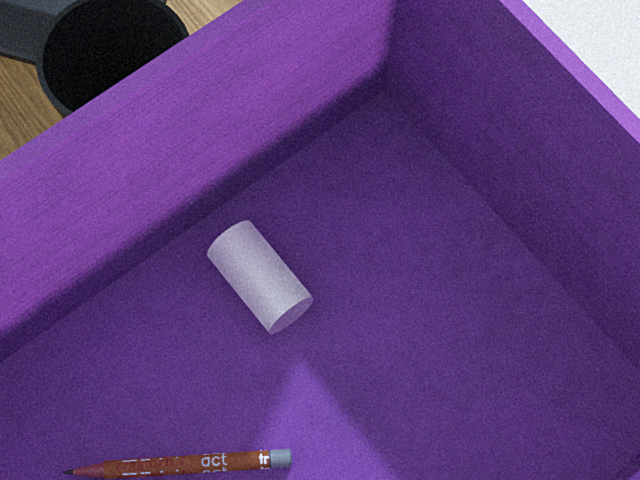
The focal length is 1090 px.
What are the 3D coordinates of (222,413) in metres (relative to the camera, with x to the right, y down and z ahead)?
(-0.051, 0.090, 0.568)

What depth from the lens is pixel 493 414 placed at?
0.57m

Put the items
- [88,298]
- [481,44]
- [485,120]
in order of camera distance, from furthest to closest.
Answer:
[88,298] > [485,120] > [481,44]

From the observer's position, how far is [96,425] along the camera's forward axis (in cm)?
56.5

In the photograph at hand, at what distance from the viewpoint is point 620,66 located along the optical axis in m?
1.72

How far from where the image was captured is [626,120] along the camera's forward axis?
44.4cm

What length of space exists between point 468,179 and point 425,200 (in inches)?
1.06

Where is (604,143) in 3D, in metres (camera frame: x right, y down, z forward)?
(0.121, -0.041, 0.464)

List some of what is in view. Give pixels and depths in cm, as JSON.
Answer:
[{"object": "pen", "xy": [187, 464], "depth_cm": 55.0}]

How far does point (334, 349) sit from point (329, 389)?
22 mm

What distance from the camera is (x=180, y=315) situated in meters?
0.59

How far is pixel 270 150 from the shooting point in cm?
59.2

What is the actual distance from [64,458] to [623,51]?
1380 mm

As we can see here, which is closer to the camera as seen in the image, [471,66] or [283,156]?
[471,66]

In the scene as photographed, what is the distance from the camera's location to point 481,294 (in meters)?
0.59

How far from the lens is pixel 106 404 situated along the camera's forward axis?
0.57 meters

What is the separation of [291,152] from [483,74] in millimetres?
138

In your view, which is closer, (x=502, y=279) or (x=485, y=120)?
(x=485, y=120)
